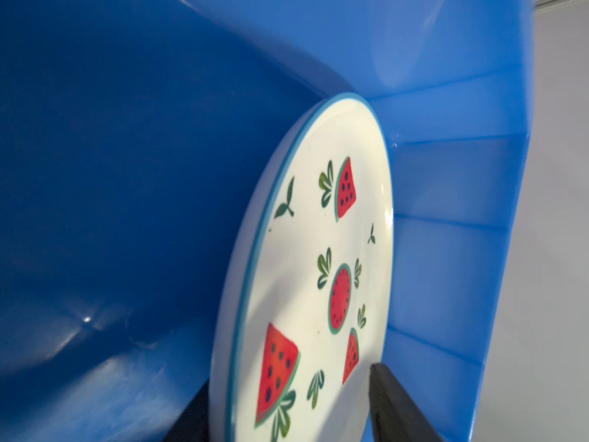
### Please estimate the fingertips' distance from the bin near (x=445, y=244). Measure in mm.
I'd put it at 173 mm.

